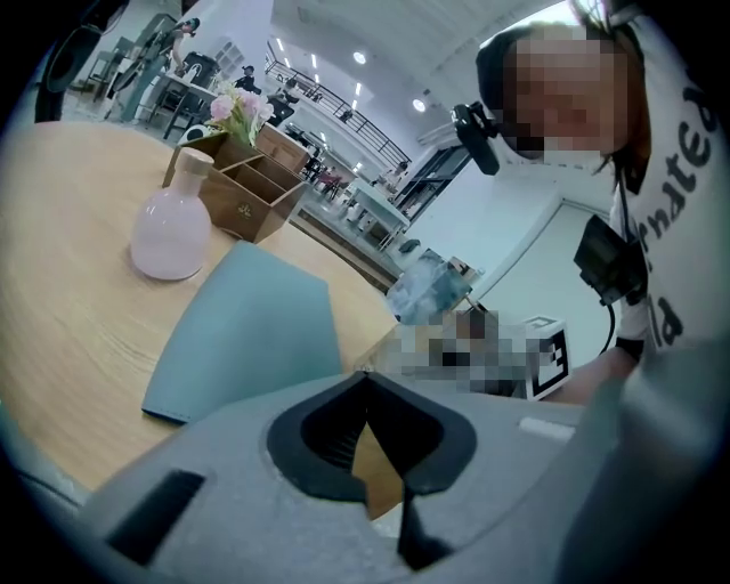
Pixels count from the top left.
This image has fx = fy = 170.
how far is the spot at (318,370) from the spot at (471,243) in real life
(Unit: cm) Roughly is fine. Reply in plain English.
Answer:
From the spot at (471,243) to the spot at (318,370) it is 264 cm.
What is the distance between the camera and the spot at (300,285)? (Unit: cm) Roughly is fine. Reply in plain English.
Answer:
Measured from the camera, the spot at (300,285) is 23 cm away.
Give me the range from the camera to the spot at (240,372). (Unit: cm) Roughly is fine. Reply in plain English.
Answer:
The spot at (240,372) lies at roughly 10 cm from the camera.
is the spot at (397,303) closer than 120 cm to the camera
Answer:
no
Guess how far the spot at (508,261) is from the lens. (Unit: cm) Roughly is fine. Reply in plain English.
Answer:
From the viewpoint of this photo, the spot at (508,261) is 166 cm away.
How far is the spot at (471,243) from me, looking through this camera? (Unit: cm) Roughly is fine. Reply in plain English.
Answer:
The spot at (471,243) sits 218 cm from the camera.
